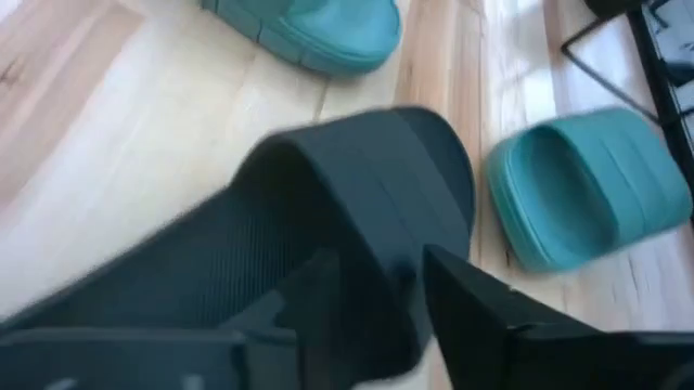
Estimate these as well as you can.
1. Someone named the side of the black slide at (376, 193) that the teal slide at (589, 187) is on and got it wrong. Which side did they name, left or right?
left
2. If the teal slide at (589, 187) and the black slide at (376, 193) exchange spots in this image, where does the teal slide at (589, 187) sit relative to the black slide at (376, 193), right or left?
left
